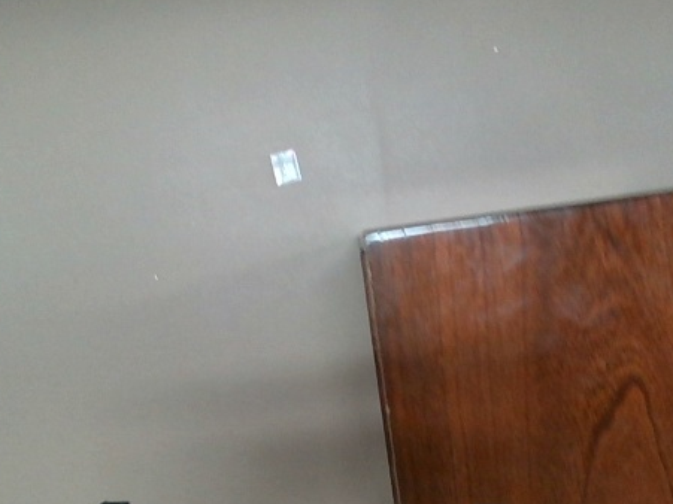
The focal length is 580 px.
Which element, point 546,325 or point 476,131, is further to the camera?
point 476,131

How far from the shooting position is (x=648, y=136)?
1.863 feet

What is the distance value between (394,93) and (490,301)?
28.1 centimetres

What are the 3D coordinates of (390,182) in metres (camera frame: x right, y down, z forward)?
(0.052, -0.066, 0.570)

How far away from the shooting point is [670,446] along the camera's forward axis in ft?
1.187

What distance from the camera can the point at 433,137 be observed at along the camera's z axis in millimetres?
570

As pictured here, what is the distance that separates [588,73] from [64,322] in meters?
0.568

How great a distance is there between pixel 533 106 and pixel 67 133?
17.79 inches

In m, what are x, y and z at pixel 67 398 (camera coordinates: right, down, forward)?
(-0.271, 0.148, 0.572)

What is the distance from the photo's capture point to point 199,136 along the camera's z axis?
57.1 centimetres

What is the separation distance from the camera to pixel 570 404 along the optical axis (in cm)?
36.1

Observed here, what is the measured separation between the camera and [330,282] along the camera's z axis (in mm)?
569

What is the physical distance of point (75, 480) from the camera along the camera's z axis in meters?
0.571

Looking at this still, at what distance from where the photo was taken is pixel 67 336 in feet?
1.875

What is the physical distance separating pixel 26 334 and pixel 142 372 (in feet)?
0.401

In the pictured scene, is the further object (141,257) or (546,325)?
(141,257)

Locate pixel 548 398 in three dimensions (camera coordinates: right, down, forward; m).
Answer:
(0.136, 0.094, 0.361)

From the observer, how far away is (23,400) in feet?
1.877

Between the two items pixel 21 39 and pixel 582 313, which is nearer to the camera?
pixel 582 313

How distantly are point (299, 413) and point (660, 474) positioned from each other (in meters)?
0.324

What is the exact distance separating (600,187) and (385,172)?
0.691 ft
